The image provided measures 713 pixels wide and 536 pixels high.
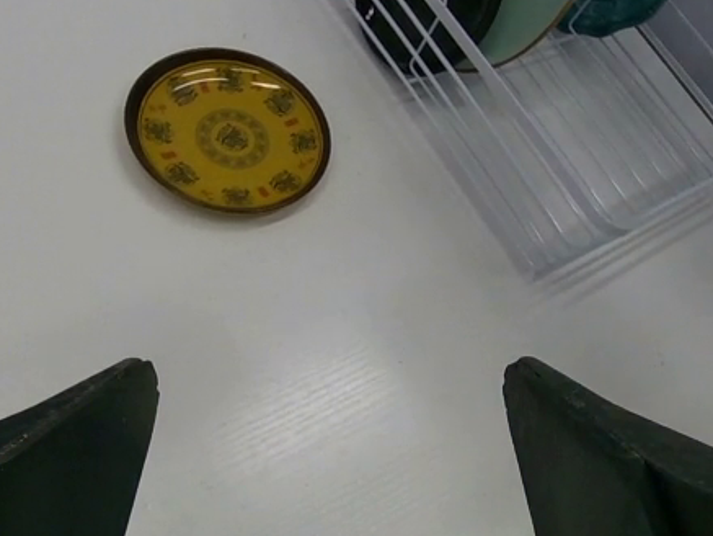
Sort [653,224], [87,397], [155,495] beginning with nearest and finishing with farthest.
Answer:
1. [87,397]
2. [155,495]
3. [653,224]

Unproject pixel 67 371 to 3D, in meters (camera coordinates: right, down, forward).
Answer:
(-0.171, 0.061, 0.373)

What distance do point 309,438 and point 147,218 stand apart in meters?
0.185

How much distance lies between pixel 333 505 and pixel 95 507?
29.1 centimetres

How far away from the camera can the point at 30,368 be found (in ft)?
1.205

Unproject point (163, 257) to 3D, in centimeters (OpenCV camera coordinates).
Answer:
(-12.9, -0.7, 42.7)

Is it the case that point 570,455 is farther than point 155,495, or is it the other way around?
point 155,495

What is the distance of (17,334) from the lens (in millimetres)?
374

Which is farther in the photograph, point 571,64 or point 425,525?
point 571,64

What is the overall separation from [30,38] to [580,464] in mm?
507

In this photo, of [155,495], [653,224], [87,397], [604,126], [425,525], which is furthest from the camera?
[604,126]

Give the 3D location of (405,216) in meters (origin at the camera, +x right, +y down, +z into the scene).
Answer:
(0.038, -0.040, 0.506)

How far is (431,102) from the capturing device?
0.577 metres

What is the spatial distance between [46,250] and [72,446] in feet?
1.102

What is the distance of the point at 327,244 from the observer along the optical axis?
472mm

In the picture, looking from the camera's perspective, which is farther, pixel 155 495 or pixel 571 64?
pixel 571 64

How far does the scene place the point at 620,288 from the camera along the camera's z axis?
1.784 ft

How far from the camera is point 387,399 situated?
0.428 metres

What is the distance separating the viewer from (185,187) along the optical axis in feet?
1.478

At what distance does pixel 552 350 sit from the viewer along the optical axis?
0.490 metres

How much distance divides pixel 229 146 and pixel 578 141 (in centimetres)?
33.6

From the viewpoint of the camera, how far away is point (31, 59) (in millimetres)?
467

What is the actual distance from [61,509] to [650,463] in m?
0.089
